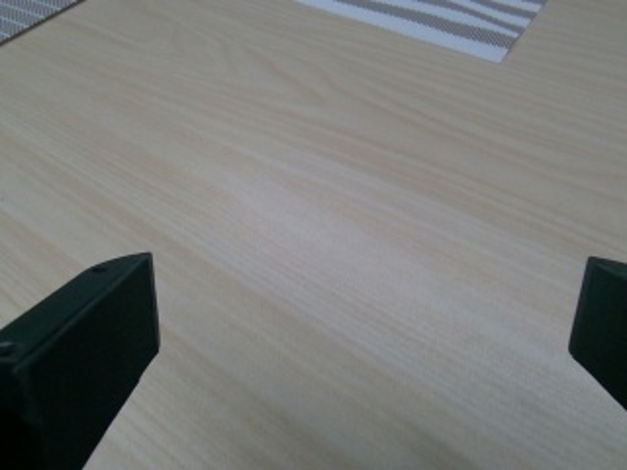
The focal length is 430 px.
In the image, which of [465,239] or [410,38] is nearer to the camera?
[465,239]

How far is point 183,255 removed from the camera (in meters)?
0.164

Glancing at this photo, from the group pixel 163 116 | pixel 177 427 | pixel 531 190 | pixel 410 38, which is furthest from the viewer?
pixel 410 38

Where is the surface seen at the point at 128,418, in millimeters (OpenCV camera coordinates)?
(-56, 55, 129)

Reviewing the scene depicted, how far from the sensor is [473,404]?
129 millimetres

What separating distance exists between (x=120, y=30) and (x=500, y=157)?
0.774 ft

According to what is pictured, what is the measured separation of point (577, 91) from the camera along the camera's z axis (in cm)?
22.0

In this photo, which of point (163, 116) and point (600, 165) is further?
point (163, 116)

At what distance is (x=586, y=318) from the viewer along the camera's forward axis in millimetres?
83

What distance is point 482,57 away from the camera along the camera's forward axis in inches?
9.39

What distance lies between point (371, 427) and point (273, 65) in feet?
0.632

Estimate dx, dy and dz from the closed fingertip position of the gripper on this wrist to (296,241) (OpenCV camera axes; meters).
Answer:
(-0.017, -0.004, 0.055)

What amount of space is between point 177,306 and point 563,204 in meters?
0.158

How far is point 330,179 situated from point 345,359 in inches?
3.17

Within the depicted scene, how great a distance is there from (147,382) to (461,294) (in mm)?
110

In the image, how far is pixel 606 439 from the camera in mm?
122

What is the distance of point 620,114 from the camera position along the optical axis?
207 millimetres

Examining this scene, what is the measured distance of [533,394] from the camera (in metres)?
0.130

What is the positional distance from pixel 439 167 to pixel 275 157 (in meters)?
0.074

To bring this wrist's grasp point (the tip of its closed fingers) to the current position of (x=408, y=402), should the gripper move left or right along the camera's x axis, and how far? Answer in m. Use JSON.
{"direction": "right", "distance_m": 0.018}

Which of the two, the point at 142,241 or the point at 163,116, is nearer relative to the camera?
the point at 142,241

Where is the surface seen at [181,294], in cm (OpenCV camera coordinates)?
(-4.8, 2.2, 15.4)

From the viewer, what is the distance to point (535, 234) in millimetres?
166

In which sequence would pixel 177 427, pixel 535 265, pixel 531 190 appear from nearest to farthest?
pixel 177 427, pixel 535 265, pixel 531 190

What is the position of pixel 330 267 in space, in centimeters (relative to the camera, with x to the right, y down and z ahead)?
(0.6, 1.2, 16.0)

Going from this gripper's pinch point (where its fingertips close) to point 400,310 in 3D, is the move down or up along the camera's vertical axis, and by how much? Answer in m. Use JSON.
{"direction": "down", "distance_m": 0.020}

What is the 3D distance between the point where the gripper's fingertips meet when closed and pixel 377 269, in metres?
0.048
